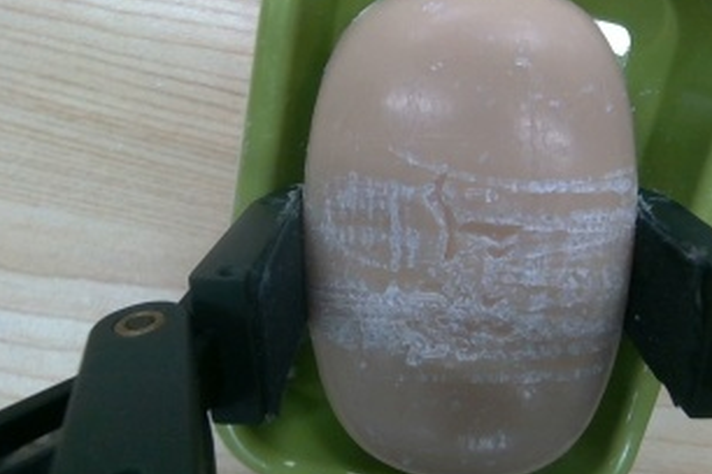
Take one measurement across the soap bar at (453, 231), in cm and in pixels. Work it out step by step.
Real size ≈ 4.8 cm
Edge pixels: (305, 231), (631, 231)
Size in the image = 631 - 305 = 326 px
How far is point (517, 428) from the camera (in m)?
0.077
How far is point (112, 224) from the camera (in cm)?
12.8
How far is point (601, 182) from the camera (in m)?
0.068
